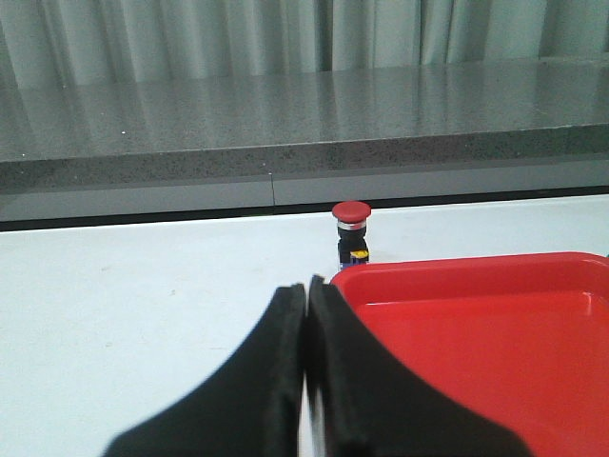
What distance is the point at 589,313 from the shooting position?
15.90 inches

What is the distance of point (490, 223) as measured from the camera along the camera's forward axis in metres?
0.574

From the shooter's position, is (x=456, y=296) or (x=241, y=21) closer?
(x=456, y=296)

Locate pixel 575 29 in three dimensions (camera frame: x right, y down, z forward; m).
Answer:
(0.699, -0.460, 1.219)

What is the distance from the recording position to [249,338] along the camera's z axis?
89 mm

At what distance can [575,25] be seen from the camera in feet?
3.983

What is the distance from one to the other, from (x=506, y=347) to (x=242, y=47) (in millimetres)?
1029

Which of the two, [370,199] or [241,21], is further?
[241,21]

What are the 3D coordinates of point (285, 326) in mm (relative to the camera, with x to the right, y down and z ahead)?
(-4, 24, 95)

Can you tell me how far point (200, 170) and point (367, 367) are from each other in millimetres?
559

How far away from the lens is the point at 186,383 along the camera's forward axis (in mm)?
364

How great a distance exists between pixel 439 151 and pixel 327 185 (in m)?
0.150

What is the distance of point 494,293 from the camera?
0.431m

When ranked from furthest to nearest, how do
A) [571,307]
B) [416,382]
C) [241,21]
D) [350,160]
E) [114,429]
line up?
[241,21] → [350,160] → [571,307] → [114,429] → [416,382]

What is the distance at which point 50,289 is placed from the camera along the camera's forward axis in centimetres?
50.0

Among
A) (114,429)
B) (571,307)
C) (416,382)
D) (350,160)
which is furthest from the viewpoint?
(350,160)

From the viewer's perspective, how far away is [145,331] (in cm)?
42.5

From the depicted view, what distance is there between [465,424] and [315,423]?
4.1 centimetres

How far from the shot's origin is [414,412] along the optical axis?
0.207 ft

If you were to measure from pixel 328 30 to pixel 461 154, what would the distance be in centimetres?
71.7

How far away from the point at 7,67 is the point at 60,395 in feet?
3.543

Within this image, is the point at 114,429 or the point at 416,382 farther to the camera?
the point at 114,429

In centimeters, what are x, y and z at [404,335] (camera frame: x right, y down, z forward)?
(8.4, 10.8, 39.3)
